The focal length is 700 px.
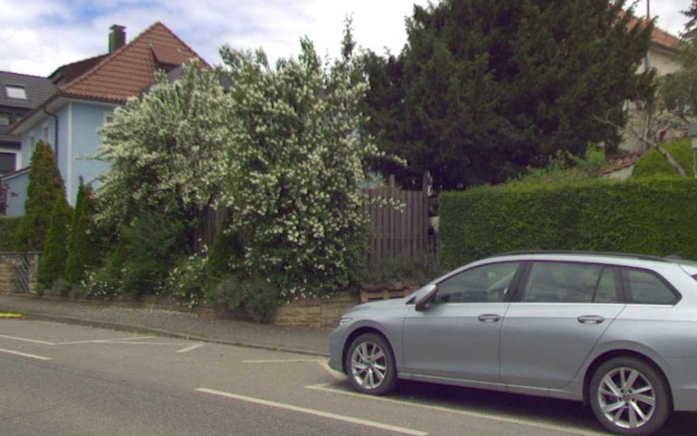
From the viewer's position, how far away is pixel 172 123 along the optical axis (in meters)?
16.5

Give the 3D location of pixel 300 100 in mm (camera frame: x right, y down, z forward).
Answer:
(-884, -2151, 13293)

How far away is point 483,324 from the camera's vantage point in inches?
244

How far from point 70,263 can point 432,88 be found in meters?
10.4

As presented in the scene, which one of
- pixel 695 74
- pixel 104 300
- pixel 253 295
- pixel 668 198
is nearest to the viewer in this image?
pixel 668 198

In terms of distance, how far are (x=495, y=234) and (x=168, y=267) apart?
8691 mm

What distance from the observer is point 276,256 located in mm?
13269

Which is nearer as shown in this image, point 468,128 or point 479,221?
point 479,221

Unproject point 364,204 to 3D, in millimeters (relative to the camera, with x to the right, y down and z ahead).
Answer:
(337, -273, 13795)

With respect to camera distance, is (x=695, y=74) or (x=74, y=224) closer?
(x=74, y=224)

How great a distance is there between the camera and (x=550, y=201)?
31.7ft

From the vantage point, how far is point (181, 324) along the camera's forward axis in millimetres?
13910

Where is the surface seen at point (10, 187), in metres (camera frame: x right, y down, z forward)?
(-16.19, -1.43, 35.11)

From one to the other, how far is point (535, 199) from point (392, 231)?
221 inches

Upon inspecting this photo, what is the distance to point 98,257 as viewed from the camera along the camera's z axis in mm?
18509

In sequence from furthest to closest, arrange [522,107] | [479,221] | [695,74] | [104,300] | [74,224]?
[695,74] > [74,224] > [104,300] > [522,107] > [479,221]

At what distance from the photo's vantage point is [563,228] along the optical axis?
952 cm

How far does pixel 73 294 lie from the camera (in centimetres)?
1813

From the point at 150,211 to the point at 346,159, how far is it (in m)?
6.55

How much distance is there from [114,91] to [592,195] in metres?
26.5

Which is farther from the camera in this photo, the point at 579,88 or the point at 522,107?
the point at 522,107

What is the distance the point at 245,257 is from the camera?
15345mm

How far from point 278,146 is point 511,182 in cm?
432
